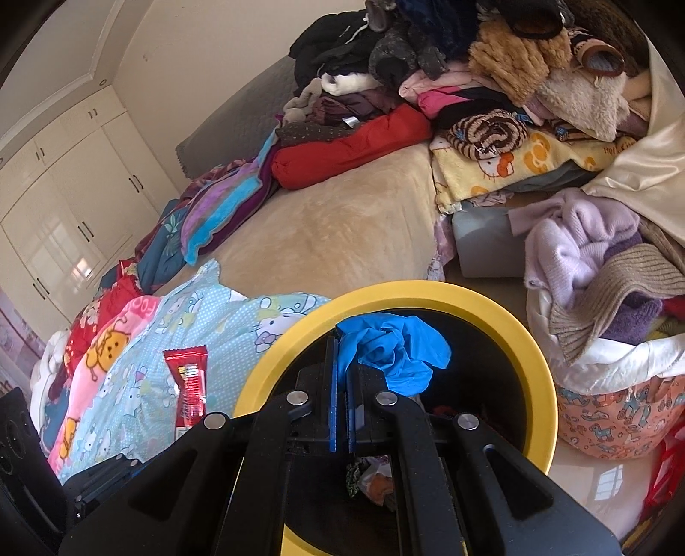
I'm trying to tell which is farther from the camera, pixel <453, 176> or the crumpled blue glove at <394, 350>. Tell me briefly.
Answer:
Probably pixel <453, 176>.
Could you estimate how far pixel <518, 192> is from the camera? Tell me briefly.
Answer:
Looks like 567 mm.
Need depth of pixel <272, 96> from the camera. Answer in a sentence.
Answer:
It's about 1228 mm away.
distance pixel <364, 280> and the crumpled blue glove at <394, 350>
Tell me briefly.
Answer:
Around 309 mm, point to point.
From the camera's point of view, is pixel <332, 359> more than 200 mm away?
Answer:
nope
